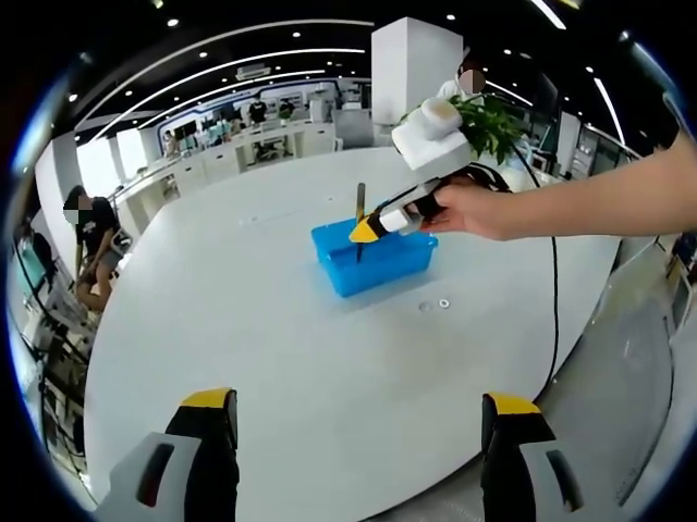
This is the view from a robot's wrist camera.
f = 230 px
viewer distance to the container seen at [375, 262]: 309 millimetres
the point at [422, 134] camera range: 184 millimetres
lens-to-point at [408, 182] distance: 660 millimetres
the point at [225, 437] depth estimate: 63 millimetres
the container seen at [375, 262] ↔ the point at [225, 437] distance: 270 millimetres
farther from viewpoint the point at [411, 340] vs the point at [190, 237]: The point at [190, 237]
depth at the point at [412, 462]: 168 millimetres
